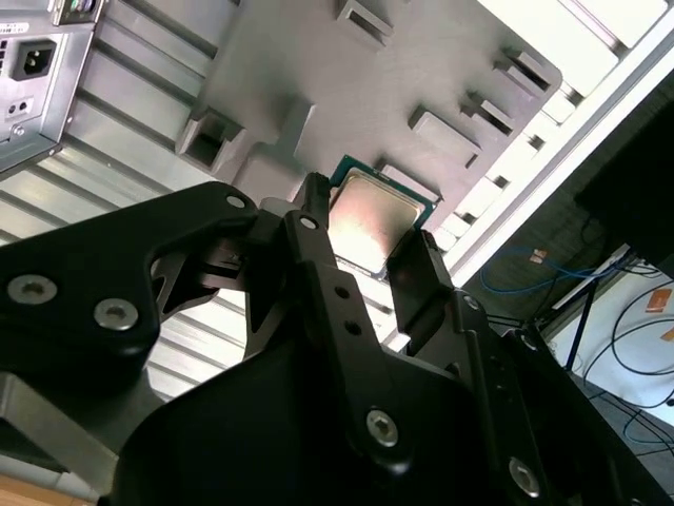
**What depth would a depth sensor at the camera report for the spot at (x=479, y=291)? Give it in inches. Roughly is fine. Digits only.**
56

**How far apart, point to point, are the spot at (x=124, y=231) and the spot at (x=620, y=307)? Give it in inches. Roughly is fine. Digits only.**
60

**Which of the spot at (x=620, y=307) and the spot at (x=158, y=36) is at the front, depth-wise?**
spot at (x=158, y=36)

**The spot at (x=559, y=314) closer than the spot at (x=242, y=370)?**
No.

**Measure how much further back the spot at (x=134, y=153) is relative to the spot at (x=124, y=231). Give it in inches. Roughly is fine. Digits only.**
10

